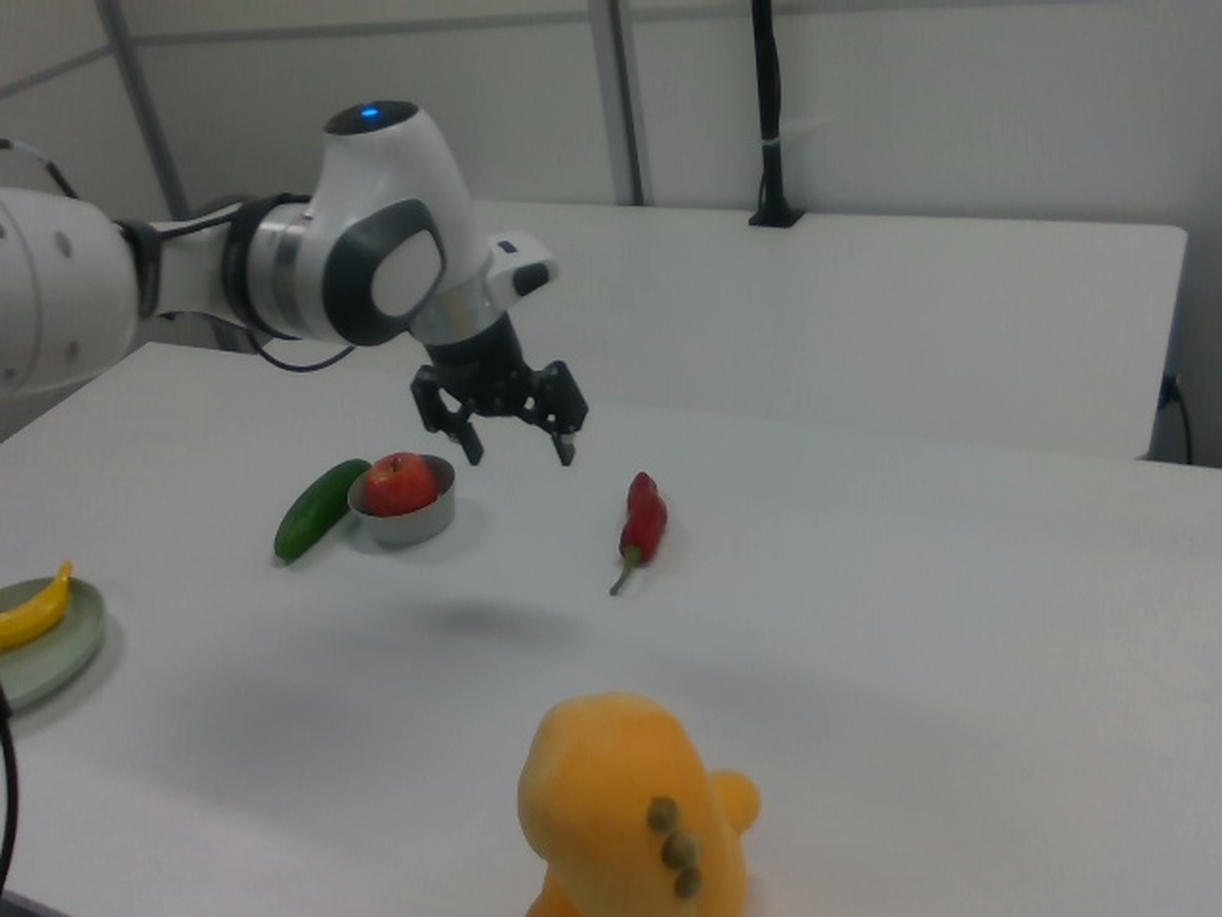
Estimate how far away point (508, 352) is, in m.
0.949
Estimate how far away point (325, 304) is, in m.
0.780
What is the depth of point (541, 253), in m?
0.921
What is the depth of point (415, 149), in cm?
81.5
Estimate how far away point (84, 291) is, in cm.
60.3
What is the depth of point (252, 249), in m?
0.807
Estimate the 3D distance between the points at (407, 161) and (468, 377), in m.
0.195
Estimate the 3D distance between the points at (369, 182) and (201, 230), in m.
0.128
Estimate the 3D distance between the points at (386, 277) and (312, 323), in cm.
6.1
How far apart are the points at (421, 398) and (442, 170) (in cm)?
23.9
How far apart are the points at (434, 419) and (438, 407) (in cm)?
2.1
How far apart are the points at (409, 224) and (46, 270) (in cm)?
27.1
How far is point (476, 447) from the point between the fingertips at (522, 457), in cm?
4.5
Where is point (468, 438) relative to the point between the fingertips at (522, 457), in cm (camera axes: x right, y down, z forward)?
-4.8, -1.7, -0.4
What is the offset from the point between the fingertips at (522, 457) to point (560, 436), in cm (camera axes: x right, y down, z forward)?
3.7, -1.8, -4.5
